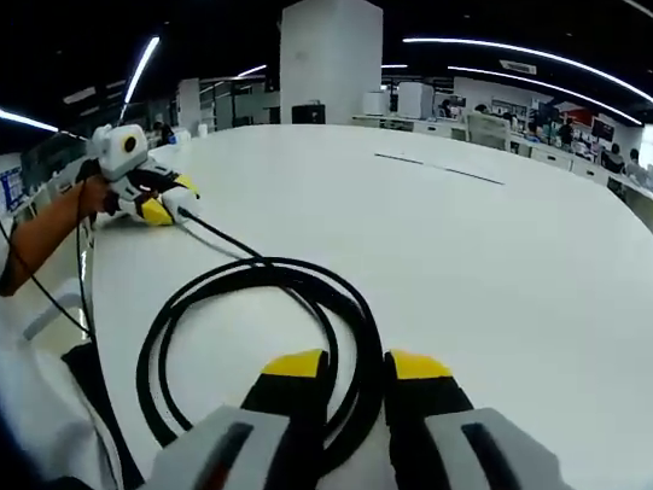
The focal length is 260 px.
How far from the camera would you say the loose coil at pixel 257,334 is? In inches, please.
5.5
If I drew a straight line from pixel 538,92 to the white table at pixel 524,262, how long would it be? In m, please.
6.833
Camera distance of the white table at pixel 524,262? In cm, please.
18.3
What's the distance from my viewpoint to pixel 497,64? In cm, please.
378.2
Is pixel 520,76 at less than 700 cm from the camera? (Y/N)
Y
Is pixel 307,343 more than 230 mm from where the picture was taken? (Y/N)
N
